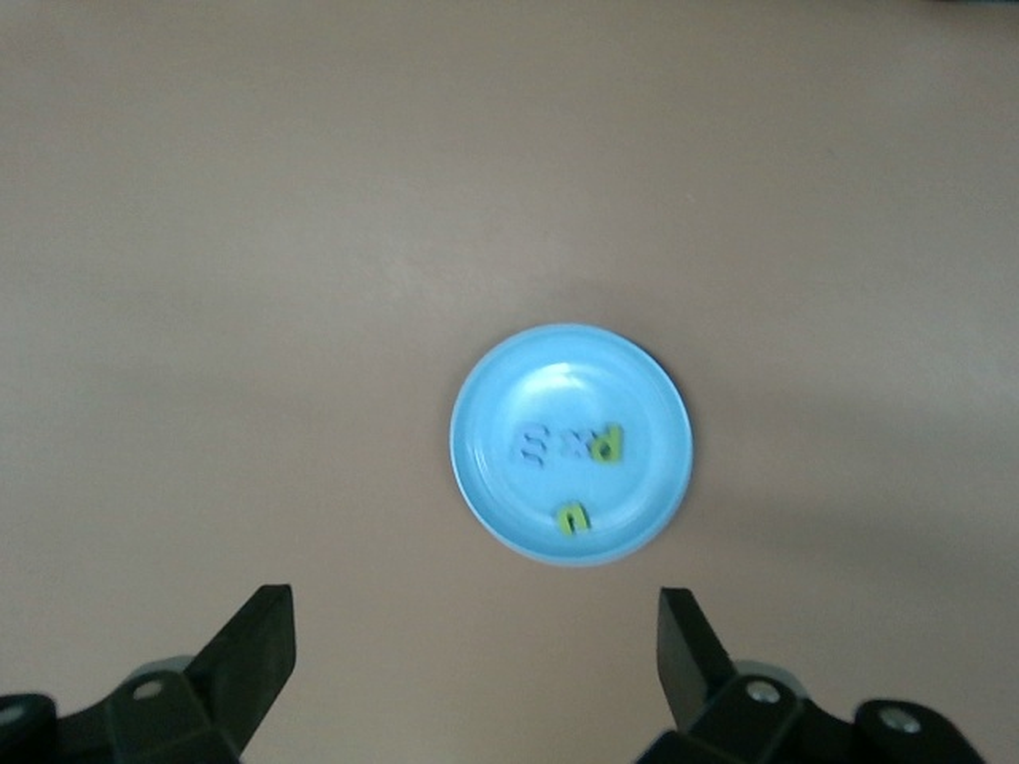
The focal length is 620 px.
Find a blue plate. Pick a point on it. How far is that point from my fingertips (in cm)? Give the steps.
Where the fingertips would meet: at (475, 622), depth ~ 16.4 cm
Blue plate: at (570, 441), depth ~ 52.5 cm
Forward = object depth - fingertip depth = 52.5 - 16.4 = 36.1 cm
Right of the fingertips ~ 5.8 cm
Down from the fingertips ~ -1.7 cm
Distance = sqrt(forward**2 + right**2 + down**2) = sqrt(36.1**2 + 5.8**2 + (-1.7)**2) = 36.6 cm
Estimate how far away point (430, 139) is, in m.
0.535
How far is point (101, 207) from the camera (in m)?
0.602
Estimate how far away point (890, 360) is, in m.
0.483
